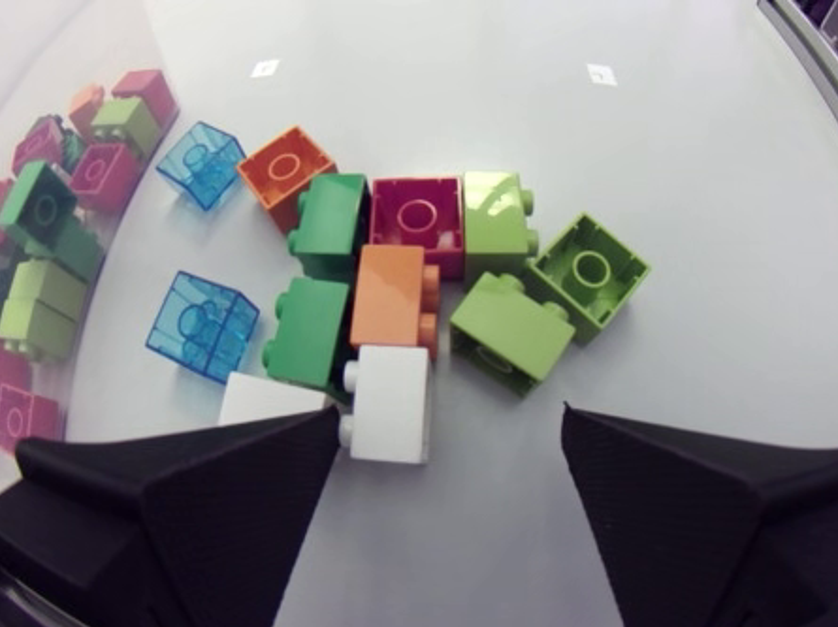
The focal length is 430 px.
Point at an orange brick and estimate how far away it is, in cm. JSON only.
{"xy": [394, 321], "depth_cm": 11.9}
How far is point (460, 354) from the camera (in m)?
0.147
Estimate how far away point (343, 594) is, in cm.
11.7
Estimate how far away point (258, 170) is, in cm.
15.8
